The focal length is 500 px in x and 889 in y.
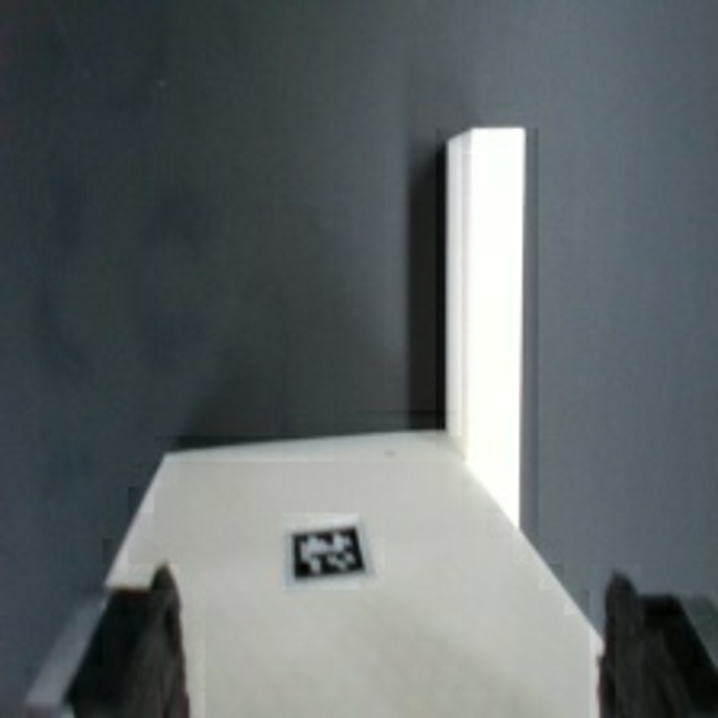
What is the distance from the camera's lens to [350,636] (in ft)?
0.403

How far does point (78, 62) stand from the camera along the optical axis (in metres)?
0.195

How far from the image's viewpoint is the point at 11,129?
7.62 inches

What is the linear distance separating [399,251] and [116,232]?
4.52 inches

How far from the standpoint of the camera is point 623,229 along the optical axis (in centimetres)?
23.4

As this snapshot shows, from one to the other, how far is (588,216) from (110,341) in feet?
0.684

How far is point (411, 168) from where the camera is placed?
0.714ft

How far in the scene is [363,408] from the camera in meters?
0.223

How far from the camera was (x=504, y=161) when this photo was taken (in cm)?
19.2

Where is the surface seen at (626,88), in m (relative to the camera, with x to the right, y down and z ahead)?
(0.118, -0.067, 0.229)

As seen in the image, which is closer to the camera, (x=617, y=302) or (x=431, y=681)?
(x=431, y=681)

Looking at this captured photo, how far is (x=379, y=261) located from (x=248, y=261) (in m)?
0.056

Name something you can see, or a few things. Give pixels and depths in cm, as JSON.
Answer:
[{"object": "narrow white strip", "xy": [488, 306], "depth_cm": 19.6}]

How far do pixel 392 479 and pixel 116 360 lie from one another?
0.377ft

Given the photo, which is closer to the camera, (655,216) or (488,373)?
(488,373)

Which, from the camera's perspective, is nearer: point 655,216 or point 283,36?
point 283,36

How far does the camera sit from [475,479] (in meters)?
0.188

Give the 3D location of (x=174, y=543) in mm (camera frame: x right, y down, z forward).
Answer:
(-58, 33, 156)
